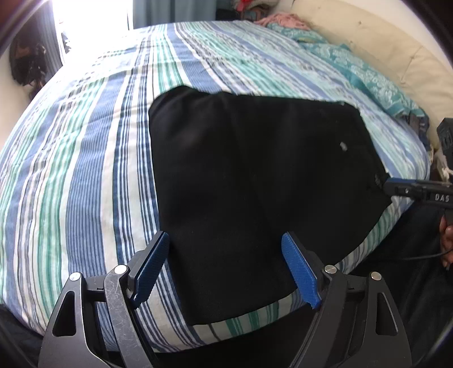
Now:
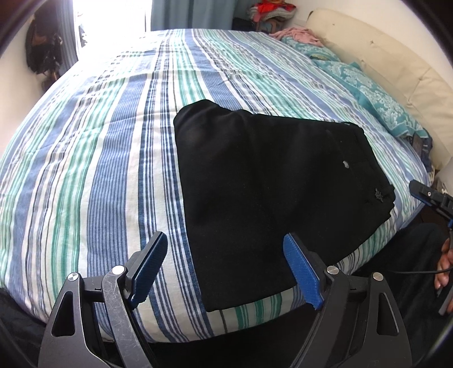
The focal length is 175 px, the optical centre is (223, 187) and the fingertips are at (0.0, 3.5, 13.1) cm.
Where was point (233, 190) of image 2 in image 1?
[211, 182]
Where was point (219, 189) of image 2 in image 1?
[195, 183]
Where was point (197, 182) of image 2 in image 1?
[171, 176]
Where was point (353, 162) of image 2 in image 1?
[351, 144]
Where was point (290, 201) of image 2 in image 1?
[281, 191]
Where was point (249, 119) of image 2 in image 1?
[230, 100]
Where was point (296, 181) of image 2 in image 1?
[287, 167]
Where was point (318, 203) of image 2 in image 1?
[314, 193]
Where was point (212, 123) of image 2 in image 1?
[188, 108]
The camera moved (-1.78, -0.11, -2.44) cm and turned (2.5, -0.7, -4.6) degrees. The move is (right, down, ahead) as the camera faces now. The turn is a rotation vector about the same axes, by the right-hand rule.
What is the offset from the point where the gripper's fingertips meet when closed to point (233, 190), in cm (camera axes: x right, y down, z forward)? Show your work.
In image 1: (211, 182)
Lens distortion: small
With the camera's turn undone = (211, 182) rotated by (-2.5, 0.7, 4.6) degrees = (213, 189)
Parallax in x = 213 - 233 = -20 px
Pixels from centre = 213 - 223 = -10 px
Depth = (focal length * move right - pixels from centre * move ahead) / parallax = (175 * (-1.78) - (-10) * (-2.44)) / (-20) = (-311.5 - 24.4) / (-20) = -335.9 / (-20) = 16.8 cm
Right of the camera = (x - centre x) * depth / focal length = (233 - 223) * 16.8 / 175 = 1.0 cm
Down from the camera = (y - centre y) * depth / focal length = (190 - 187) * 16.8 / 175 = 0.3 cm
From the fingertips = (right, down, depth) - fingertips = (1.0, 0.3, 16.8) - (0.0, 3.5, 13.1) = (1.0, -3.2, 3.7) cm
Between the fingers? no
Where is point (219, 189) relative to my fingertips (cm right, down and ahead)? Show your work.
In image 1: (195, 183)
Lens distortion: small
With the camera's turn undone = (195, 183) rotated by (-2.5, 0.7, 4.6) degrees = (197, 188)
Parallax in x = 197 - 219 = -22 px
Pixels from centre = 197 - 223 = -26 px
Depth = (focal length * move right - pixels from centre * move ahead) / parallax = (175 * (-1.78) - (-26) * (-2.44)) / (-22) = (-311.5 - 63.44) / (-22) = -374.94 / (-22) = 17.0 cm
Right of the camera = (x - centre x) * depth / focal length = (219 - 223) * 17.0 / 175 = -0.4 cm
Down from the camera = (y - centre y) * depth / focal length = (189 - 187) * 17.0 / 175 = 0.2 cm
From the fingertips = (right, down, depth) - fingertips = (-0.4, 0.2, 17.0) - (0.0, 3.5, 13.1) = (-0.4, -3.3, 3.9) cm
Between the fingers? no
